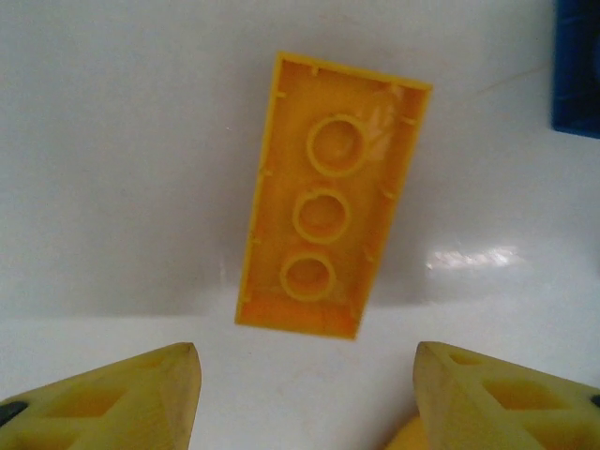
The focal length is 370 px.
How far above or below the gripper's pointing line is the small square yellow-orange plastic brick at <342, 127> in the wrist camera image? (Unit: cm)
Should be 5.7 cm up.

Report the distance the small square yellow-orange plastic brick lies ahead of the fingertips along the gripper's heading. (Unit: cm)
1.0 cm.

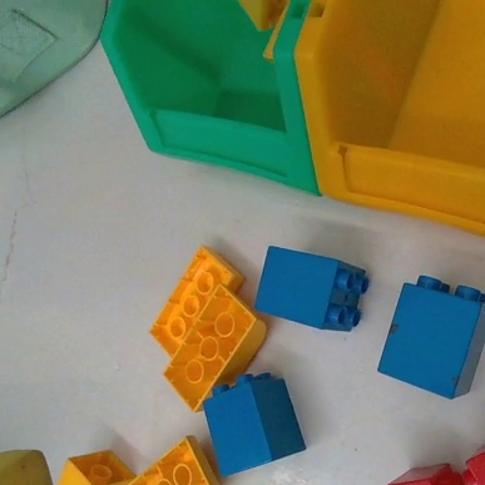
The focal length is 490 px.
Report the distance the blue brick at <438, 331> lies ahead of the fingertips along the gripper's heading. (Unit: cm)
9.6 cm.

